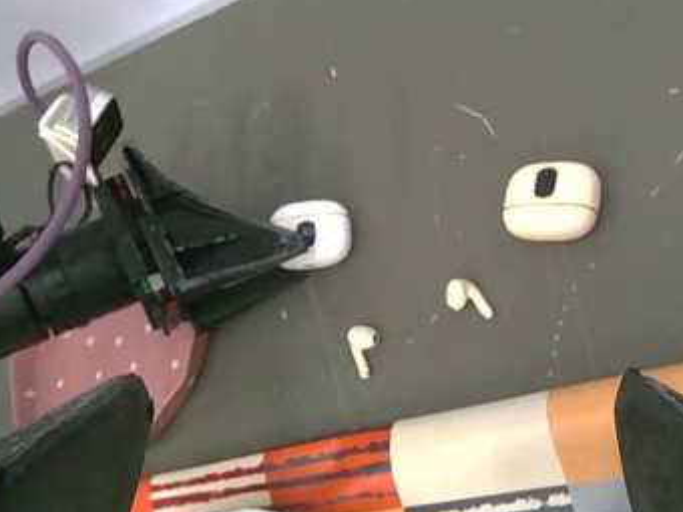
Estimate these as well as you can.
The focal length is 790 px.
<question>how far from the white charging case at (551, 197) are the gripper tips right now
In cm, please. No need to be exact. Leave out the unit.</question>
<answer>30</answer>
